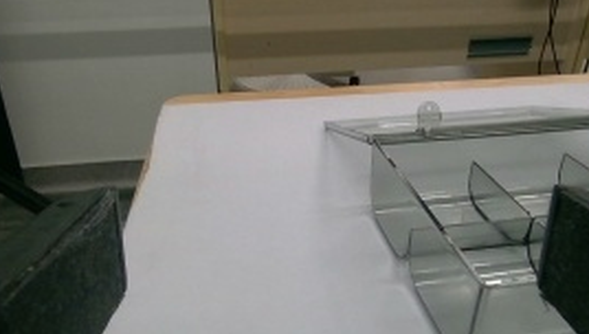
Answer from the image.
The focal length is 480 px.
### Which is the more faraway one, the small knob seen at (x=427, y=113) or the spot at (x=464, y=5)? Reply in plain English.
Given the small knob seen at (x=427, y=113) and the spot at (x=464, y=5), the farther one from the lens is the spot at (x=464, y=5).

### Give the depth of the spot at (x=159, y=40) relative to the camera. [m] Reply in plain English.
From where the picture was taken, the spot at (x=159, y=40) is about 1.342 meters away.

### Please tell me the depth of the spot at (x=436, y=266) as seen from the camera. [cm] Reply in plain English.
From the viewpoint of this photo, the spot at (x=436, y=266) is 19.4 centimeters away.

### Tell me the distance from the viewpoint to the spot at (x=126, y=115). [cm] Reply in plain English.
Along the camera's viewing axis, the spot at (x=126, y=115) is 142.3 centimeters out.

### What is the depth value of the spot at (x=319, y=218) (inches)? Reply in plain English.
From the viewpoint of this photo, the spot at (x=319, y=218) is 10.9 inches away.

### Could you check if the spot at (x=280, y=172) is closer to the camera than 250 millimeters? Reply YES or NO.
NO

